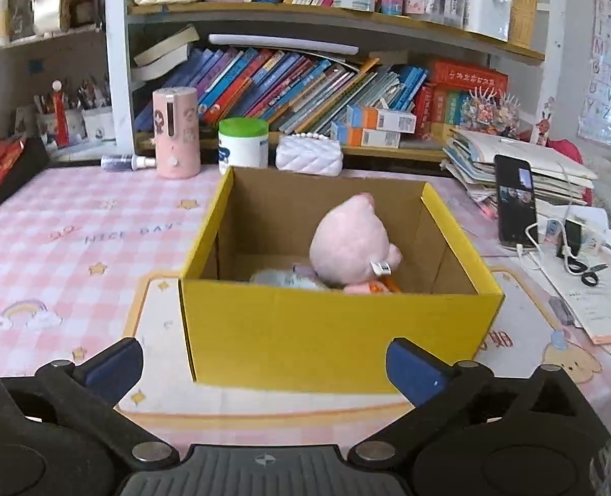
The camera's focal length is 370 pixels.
Figure out whether the phone near [516, 198] or the point at [162, 344] is nearer the camera. Answer in JSON.
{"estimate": "point at [162, 344]"}
The yellow cardboard box near [327, 325]: more than 150 millimeters from the lens or not? Answer in JSON.
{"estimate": true}
camera to the pink plush toy near [353, 244] distance pls
I need it in mm. No need to be exact. Answer in JSON.
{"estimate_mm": 350}
Which has the larger depth value, the pink checked tablecloth near [37, 269] or the pink cylinder near [175, 132]? Answer in JSON.
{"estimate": "pink cylinder"}
The pink checked tablecloth near [37, 269] from the yellow cardboard box near [327, 325], distance? I need it in mm. No need to be exact. Answer in JSON.
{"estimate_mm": 395}
Which one's nearer, the point at [237, 259] or the point at [471, 184]? Answer in JSON.
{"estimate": "point at [237, 259]"}
Is the distance from the camera to the white quilted purse near [310, 155] greater than the distance to the point at [68, 268]? Answer in JSON.
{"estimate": true}
